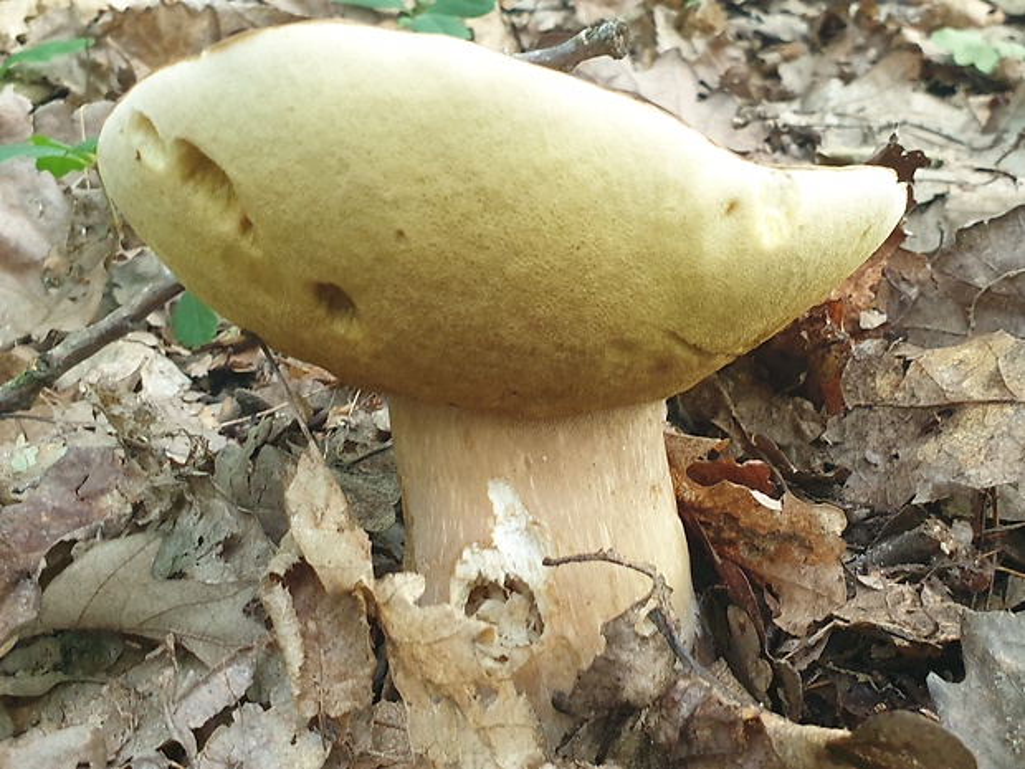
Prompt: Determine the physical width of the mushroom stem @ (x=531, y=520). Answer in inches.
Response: 2.0 inches

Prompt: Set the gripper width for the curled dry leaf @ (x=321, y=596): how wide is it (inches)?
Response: 0.8 inches

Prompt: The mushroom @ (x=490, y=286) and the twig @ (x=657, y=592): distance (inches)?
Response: 2.8 inches

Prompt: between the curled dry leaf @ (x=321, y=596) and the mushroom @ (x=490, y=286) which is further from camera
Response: the curled dry leaf

